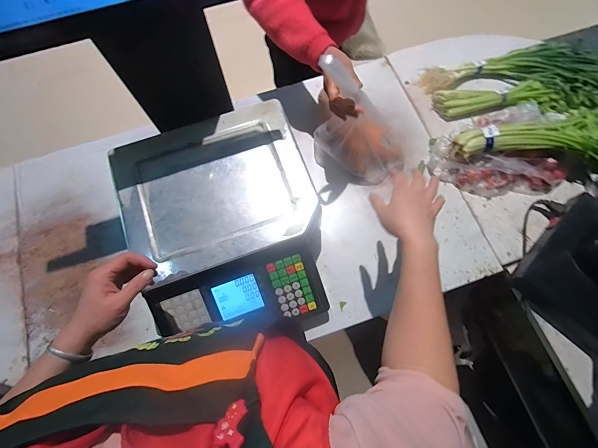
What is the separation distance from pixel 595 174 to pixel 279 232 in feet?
2.335

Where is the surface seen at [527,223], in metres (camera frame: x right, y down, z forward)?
(0.513, -0.002, 0.724)

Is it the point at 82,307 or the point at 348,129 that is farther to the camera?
the point at 348,129

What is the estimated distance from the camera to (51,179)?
2.497 ft

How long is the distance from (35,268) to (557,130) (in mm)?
1171

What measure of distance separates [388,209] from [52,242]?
0.732 meters

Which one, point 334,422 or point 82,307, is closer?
point 334,422

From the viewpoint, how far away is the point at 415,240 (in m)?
0.441

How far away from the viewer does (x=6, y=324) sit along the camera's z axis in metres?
0.660

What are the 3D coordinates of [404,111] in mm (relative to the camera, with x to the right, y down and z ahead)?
(271, -289, 826)

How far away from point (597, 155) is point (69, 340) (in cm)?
99.8

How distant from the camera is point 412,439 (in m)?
0.237

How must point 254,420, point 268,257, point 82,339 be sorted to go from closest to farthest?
point 254,420 → point 82,339 → point 268,257

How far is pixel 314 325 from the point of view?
665 millimetres

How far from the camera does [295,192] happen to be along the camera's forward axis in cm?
58.9

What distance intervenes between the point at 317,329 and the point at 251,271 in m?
0.196

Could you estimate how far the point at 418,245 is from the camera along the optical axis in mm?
436

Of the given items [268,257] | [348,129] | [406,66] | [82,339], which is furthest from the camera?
[406,66]

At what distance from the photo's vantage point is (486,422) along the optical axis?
1.122 metres

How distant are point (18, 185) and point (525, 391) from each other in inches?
56.27

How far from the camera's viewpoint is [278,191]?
0.590 metres

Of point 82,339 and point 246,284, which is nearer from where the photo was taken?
point 82,339

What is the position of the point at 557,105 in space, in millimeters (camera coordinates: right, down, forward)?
(633, -292, 790)
